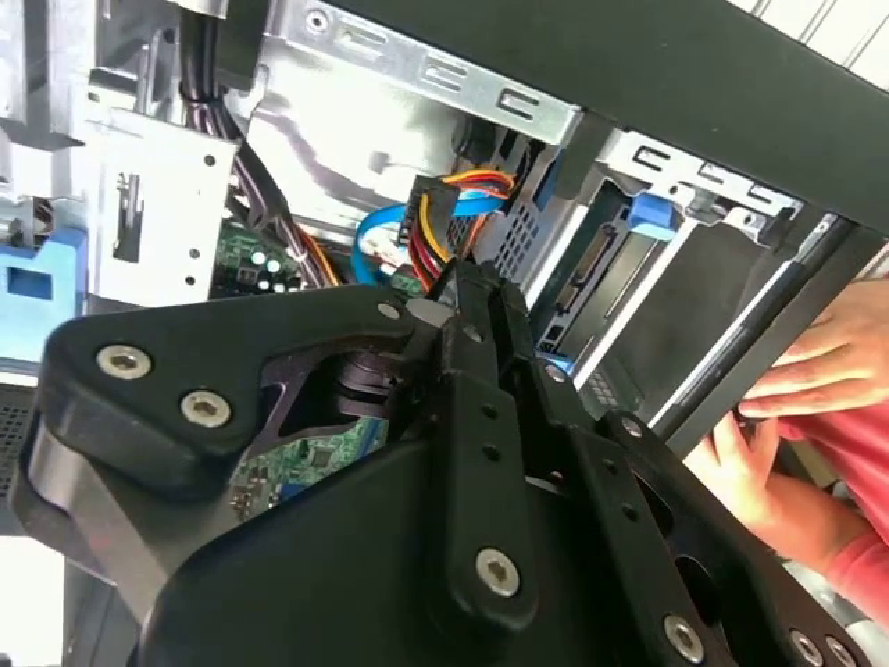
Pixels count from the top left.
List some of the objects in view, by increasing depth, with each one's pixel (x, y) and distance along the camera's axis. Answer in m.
silver metal bracket: [316, 27], 0.129 m
blue plastic latch: [42, 289], 0.158 m
blue plastic latch: [652, 216], 0.191 m
black cable bundle: [268, 213], 0.209 m
green circuit board: [236, 245], 0.325 m
green circuit board: [261, 482], 0.455 m

